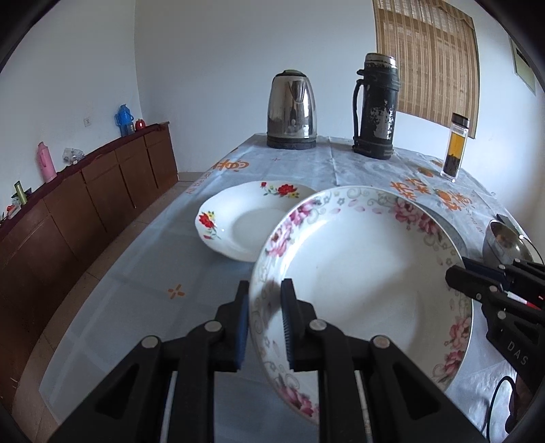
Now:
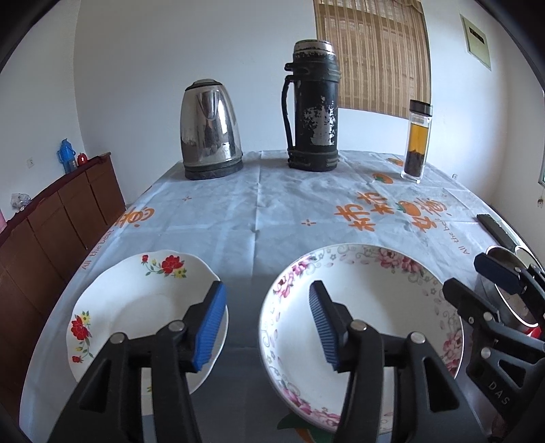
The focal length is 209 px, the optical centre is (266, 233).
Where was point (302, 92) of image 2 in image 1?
[370, 94]
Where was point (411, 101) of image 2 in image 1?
[453, 113]
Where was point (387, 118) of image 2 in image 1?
[436, 126]
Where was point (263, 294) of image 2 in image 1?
hidden
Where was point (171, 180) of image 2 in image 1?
[255, 146]
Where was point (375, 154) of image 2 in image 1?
[422, 155]
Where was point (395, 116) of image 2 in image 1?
[444, 125]
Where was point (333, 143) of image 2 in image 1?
[390, 138]
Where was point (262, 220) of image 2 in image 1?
[340, 180]
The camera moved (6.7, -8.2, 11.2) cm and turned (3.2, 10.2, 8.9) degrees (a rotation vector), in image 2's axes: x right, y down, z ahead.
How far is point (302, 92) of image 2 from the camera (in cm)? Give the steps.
Same point in image 1: (370, 94)
Lens distortion: too large to triangulate
Depth by eye ≈ 38.3 cm
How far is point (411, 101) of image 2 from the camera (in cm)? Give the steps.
Same point in image 1: (453, 113)
Lens distortion: too large to triangulate
Depth by eye ≈ 34.1 cm
